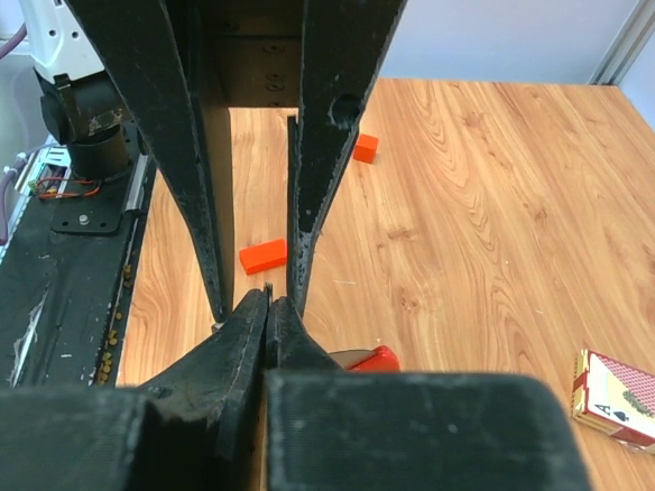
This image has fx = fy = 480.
Given pixel (x=146, y=222) and pixel (x=584, y=28), the farther one from the lens is pixel (x=584, y=28).
Of pixel (x=528, y=68) and pixel (x=43, y=28), the camera is farther from pixel (x=528, y=68).
Of pixel (x=181, y=18) and pixel (x=178, y=216), the one in front from the camera's view is pixel (x=181, y=18).
Pixel (x=621, y=45) sits 32 inches from the camera.
The actual distance between pixel (x=584, y=28) and pixel (x=181, y=18) is close to 35 inches.
The segment joining pixel (x=528, y=68) and pixel (x=621, y=45) has a length of 6 inches.
The estimated distance from pixel (x=43, y=28) to pixel (x=146, y=222) is 8 inches.
